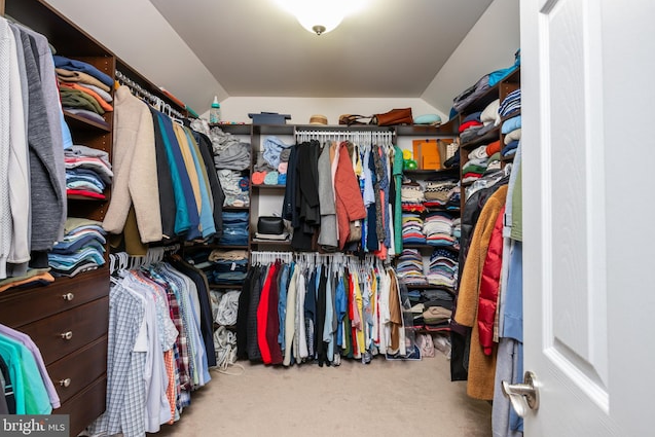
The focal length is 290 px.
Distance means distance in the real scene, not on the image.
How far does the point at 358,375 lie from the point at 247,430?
2.99 ft

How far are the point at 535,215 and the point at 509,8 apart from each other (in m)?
1.63

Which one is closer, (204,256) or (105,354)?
(105,354)

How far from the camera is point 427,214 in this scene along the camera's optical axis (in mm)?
2867

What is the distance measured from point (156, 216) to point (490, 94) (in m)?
2.18

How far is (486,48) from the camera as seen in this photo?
1.97 metres

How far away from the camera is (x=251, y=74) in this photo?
2528 mm

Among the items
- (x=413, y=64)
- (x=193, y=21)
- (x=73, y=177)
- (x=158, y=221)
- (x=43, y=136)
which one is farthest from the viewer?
(x=413, y=64)

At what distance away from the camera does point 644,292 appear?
35 centimetres

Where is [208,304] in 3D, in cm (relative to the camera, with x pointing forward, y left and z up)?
(212, 86, -62)

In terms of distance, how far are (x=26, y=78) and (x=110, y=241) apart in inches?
32.1

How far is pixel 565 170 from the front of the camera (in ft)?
1.69

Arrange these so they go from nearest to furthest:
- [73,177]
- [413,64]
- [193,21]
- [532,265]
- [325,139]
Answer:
1. [532,265]
2. [73,177]
3. [193,21]
4. [413,64]
5. [325,139]

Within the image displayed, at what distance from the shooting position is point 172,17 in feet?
6.01

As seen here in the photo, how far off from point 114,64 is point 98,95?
0.75ft

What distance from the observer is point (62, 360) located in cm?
123

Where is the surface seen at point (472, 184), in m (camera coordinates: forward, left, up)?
(2.11, -1.04, 0.24)

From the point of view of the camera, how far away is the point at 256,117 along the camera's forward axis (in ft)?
8.76

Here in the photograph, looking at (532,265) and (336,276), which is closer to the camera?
(532,265)

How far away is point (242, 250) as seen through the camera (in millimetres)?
2690

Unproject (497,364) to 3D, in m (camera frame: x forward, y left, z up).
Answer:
(1.25, -0.72, -0.62)

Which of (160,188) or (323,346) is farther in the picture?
(323,346)

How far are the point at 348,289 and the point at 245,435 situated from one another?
47.4 inches
